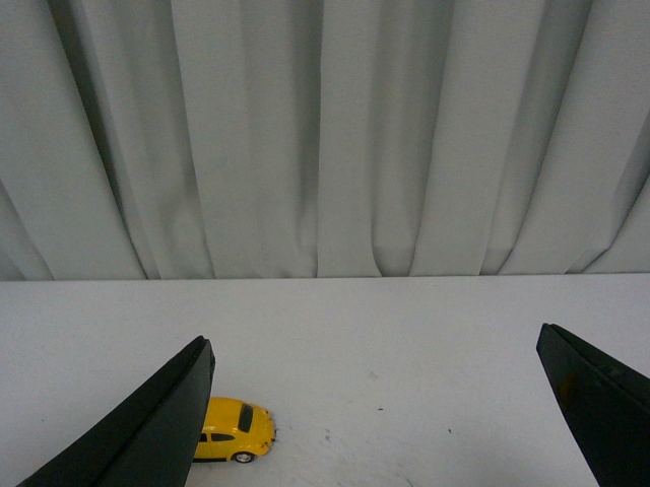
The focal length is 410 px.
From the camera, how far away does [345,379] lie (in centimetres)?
41.8

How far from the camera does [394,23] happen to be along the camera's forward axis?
1.242 ft

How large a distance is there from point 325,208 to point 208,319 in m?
0.200

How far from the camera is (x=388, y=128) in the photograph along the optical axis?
1.430 feet

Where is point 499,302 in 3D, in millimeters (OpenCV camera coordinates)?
(224, 70, 519)

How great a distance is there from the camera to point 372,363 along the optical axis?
43.7 cm

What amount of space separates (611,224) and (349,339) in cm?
36.5

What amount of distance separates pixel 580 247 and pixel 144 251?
58.0 cm

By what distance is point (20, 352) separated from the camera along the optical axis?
462mm

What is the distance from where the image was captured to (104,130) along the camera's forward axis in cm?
46.5

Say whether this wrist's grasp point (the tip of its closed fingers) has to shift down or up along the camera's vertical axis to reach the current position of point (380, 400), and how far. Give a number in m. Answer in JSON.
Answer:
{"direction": "down", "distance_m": 0.126}

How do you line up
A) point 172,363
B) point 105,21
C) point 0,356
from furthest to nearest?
point 0,356 > point 105,21 > point 172,363

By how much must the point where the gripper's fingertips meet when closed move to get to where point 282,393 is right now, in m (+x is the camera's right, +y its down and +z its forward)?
(-0.051, 0.123, 0.305)

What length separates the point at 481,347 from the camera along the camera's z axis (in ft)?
1.485

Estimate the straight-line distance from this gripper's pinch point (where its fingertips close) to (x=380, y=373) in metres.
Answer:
0.345

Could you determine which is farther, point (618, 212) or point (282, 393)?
point (618, 212)

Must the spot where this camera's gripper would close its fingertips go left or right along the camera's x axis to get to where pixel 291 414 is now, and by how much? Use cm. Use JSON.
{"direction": "left", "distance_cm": 4.0}

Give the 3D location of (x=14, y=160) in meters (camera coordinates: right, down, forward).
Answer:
(-0.356, -0.101, 0.459)

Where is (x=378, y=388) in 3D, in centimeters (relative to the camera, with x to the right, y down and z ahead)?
(5.3, 14.1, 40.8)

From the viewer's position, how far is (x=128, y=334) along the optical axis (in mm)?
483

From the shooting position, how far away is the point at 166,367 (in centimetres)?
8.5

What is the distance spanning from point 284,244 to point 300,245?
20 mm

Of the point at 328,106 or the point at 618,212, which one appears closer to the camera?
the point at 328,106

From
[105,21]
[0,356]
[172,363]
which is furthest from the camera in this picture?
[0,356]

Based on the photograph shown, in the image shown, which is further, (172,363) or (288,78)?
(288,78)

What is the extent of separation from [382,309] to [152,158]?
328 millimetres

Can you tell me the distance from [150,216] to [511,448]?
460mm
